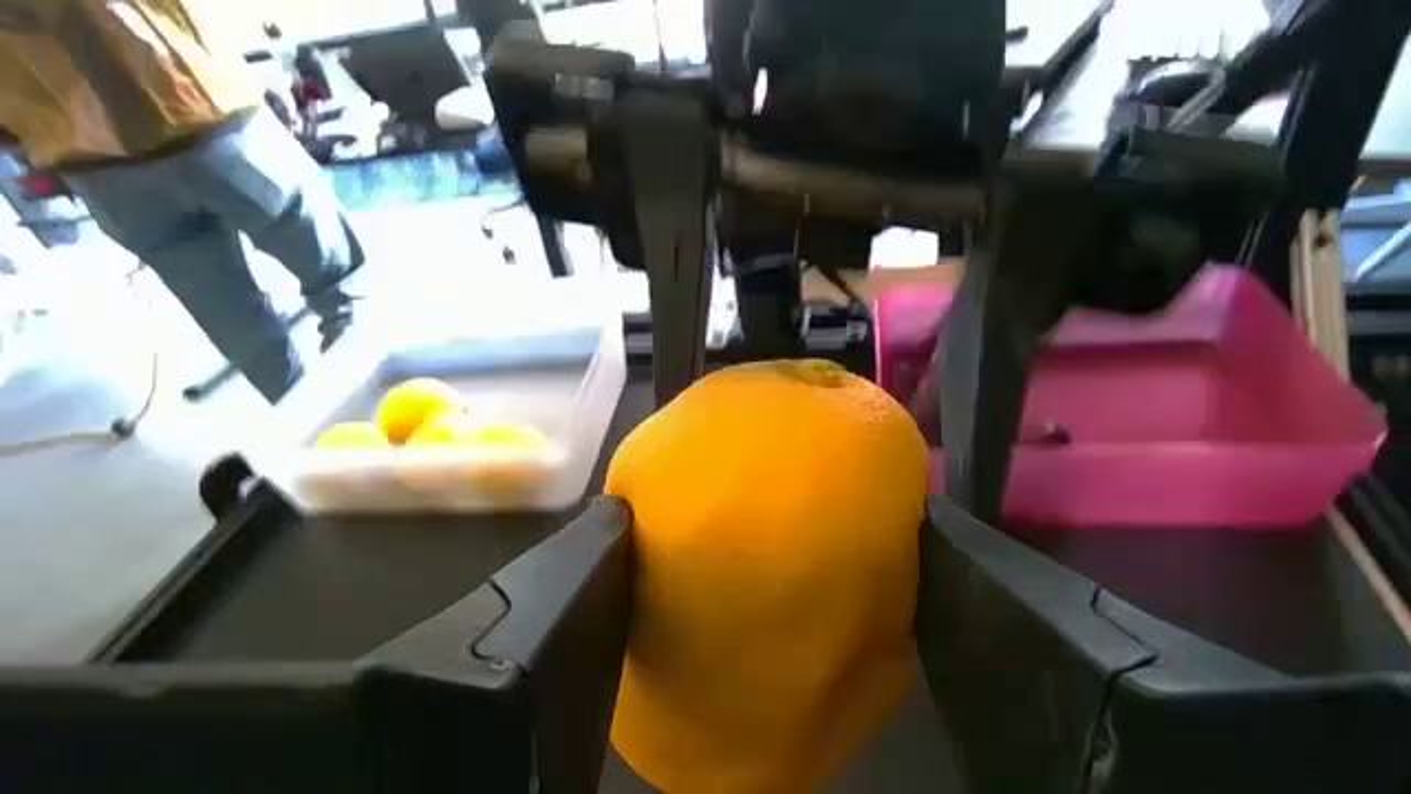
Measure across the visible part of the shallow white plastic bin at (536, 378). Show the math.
Actual size ~ 26.4 cm
Opposite edges: (252, 455), (615, 404)
Size in pixels = sqrt((615 - 252)**2 + (455 - 404)**2) = 367 px
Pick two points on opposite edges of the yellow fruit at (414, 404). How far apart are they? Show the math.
Actual size ~ 5.9 cm
Opposite edges: (379, 427), (446, 384)
Size in pixels = sqrt((446 - 379)**2 + (427 - 384)**2) = 80 px
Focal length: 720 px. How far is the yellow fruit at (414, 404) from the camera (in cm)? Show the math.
Distance from the camera = focal length * actual size / size in pixels = 720 * 5.9 / 80 = 53.1 cm
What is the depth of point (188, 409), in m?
2.525
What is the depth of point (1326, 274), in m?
0.447
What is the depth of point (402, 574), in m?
0.478
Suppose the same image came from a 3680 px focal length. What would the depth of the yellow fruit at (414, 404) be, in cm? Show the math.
Distance from the camera = focal length * actual size / size in pixels = 3680 * 5.9 / 80 = 271.4 cm
